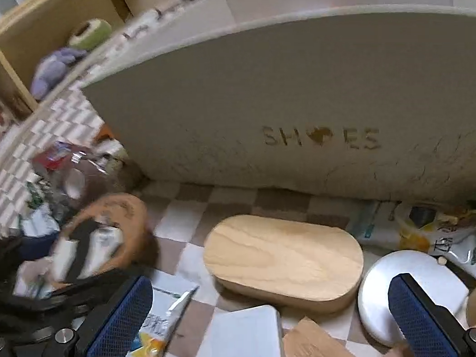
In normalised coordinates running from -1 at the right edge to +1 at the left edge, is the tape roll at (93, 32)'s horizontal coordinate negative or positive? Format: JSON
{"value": "positive"}
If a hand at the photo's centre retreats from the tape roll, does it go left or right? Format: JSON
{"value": "right"}
